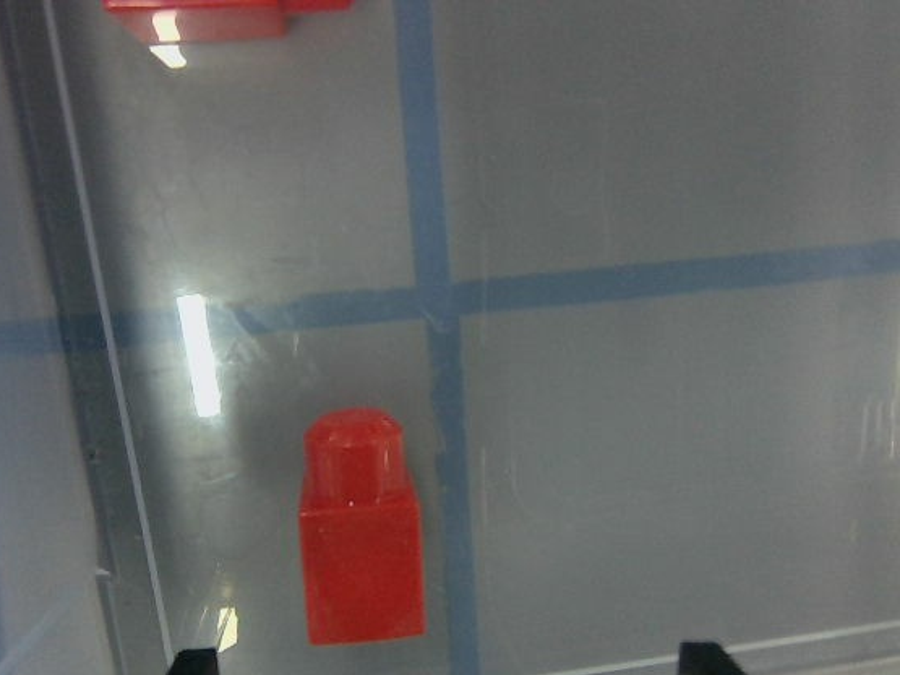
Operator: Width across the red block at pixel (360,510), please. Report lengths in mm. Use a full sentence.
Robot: The width across the red block at pixel (360,510) works out to 30 mm.
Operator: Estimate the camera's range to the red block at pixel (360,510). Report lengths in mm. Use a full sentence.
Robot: Seen from the camera, the red block at pixel (360,510) lies at a depth of 189 mm.
